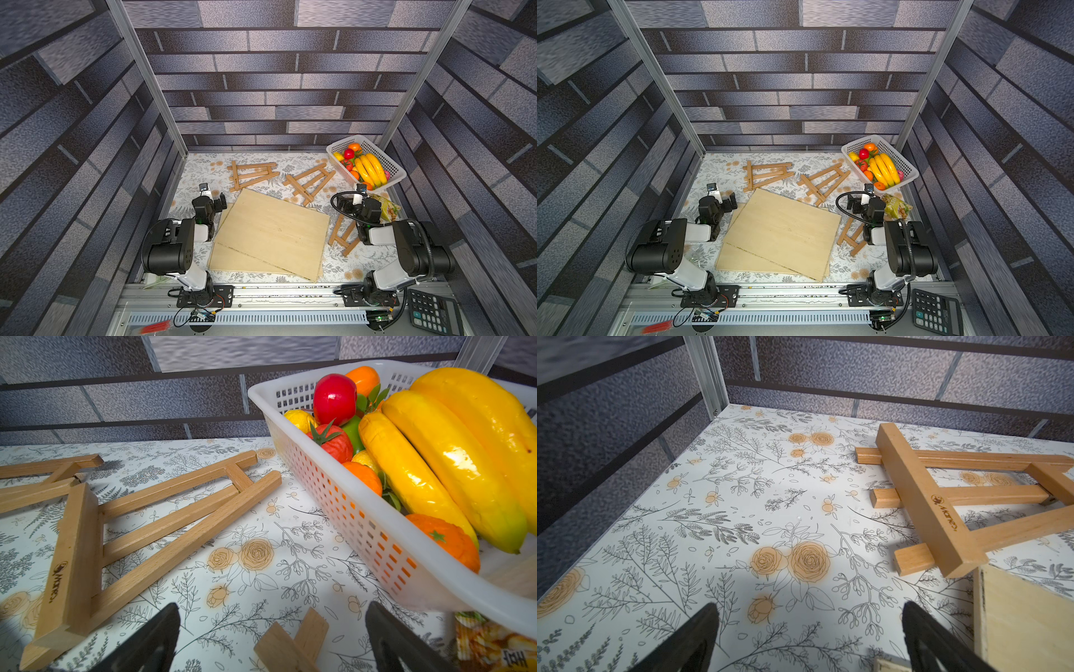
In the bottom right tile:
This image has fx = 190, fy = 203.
side offset from the jaws to the back easel located at column 926, row 499: Right 10.7 cm.
Up/down (gripper camera) from the gripper axis to the back easel located at column 926, row 499: Up.
the back easel located at column 926, row 499 ahead of fingertips along the gripper's axis: 9.3 cm.
